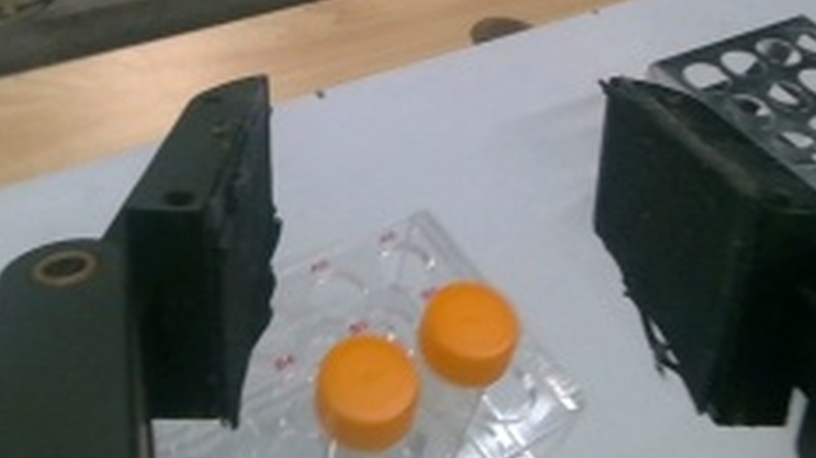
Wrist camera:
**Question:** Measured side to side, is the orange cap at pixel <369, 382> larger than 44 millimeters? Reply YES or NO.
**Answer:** NO

